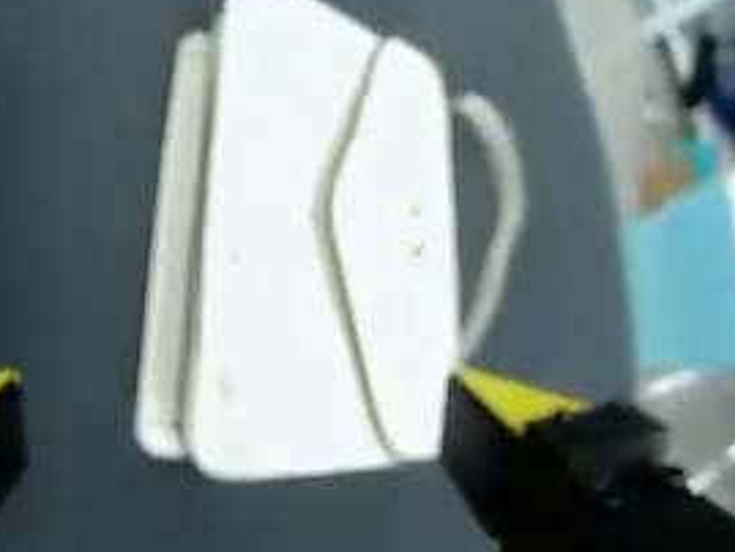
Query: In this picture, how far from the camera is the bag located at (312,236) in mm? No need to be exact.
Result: 221
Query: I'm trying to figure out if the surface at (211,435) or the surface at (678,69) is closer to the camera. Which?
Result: surface at (211,435)
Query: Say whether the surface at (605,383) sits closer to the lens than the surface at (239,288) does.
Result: no
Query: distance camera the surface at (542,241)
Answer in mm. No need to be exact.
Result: 407
